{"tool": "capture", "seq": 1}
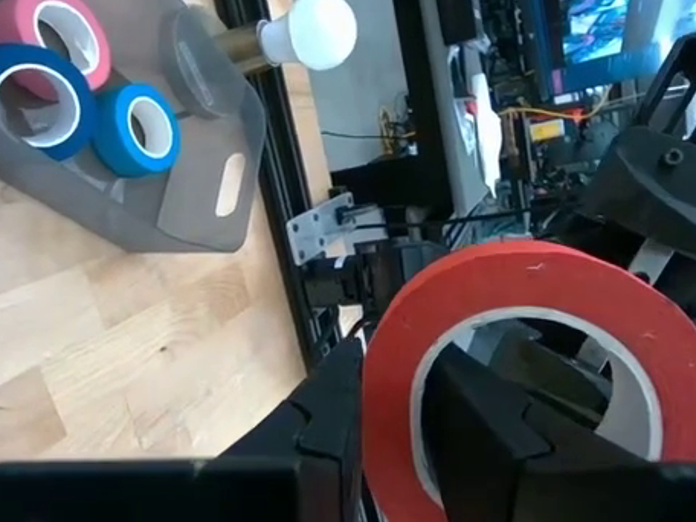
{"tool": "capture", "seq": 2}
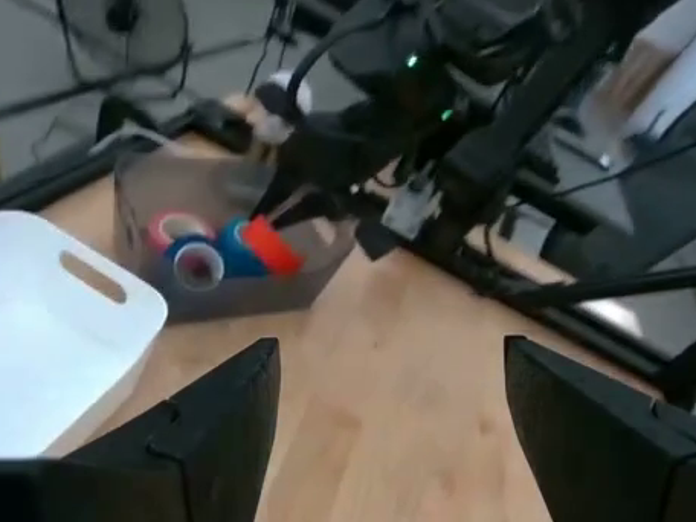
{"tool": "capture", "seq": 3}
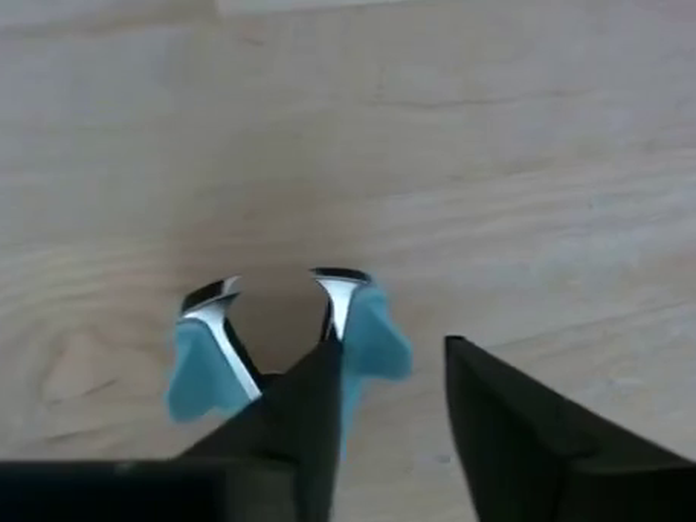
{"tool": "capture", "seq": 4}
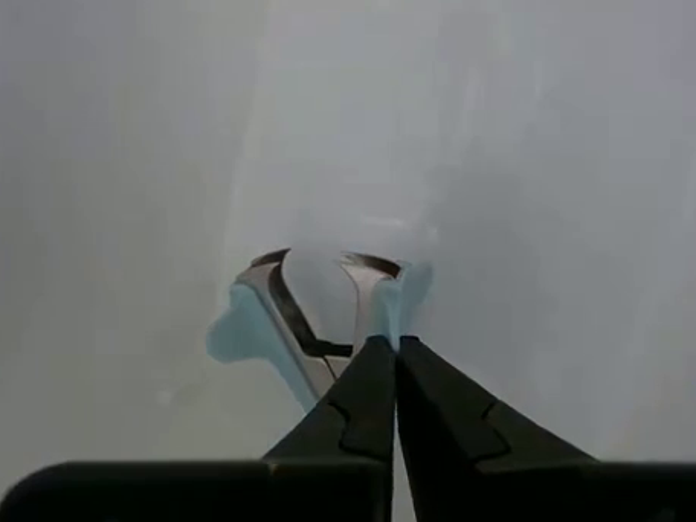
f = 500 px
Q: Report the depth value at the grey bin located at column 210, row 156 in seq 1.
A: 386 millimeters
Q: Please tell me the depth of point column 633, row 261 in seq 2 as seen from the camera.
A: 1083 millimeters
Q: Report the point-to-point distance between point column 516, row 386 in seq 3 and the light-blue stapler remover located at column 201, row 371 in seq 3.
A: 76 millimeters
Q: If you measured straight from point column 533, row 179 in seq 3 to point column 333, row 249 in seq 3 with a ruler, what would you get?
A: 58 millimeters
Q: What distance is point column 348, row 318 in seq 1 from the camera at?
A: 619 millimeters
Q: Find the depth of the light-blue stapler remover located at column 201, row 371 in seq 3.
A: 121 millimeters
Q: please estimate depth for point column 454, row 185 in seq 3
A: 131 millimeters
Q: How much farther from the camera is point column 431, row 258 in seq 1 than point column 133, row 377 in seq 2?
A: 190 millimeters
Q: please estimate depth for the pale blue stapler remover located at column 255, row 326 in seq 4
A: 127 millimeters
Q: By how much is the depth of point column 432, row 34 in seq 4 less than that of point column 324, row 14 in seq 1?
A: 247 millimeters
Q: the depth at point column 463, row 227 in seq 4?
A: 136 millimeters
